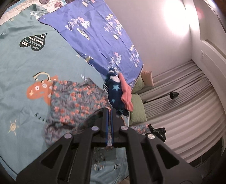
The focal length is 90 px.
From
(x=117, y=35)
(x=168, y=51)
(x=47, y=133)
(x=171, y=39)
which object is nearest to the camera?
(x=47, y=133)

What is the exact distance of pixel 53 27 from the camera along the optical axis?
37.4 centimetres

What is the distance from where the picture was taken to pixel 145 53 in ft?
4.90

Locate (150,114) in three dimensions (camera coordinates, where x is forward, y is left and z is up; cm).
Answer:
(160.6, -76.8, -46.0)

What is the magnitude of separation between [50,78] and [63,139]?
33.0cm

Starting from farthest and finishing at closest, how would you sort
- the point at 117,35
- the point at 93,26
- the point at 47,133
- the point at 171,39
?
1. the point at 171,39
2. the point at 117,35
3. the point at 93,26
4. the point at 47,133

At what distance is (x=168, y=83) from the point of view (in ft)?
5.58

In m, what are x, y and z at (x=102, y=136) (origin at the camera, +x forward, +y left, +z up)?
(0.076, 0.009, -0.043)

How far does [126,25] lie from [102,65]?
0.85 meters

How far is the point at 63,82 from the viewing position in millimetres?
316

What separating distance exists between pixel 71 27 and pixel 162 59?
5.956 ft

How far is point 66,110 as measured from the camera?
27.6 centimetres

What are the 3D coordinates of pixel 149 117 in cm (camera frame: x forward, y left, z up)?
(159.3, -74.4, -51.2)

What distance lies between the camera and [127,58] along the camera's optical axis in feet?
4.21

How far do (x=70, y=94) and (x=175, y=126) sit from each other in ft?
5.74

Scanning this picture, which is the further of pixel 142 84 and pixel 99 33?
pixel 142 84

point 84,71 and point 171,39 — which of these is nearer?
point 84,71

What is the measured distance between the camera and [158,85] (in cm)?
183.7

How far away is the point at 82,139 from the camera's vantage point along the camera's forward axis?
6.4 centimetres

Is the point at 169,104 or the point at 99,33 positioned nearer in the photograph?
the point at 99,33

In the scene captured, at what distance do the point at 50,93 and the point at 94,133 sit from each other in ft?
0.93

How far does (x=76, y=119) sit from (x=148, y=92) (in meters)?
1.87

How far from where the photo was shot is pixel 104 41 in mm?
890
